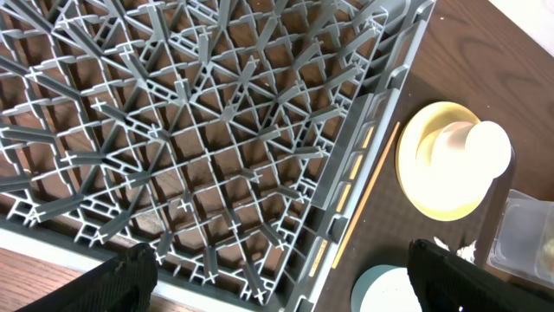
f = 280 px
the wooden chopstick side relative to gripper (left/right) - Right
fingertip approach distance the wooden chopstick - 33 centimeters
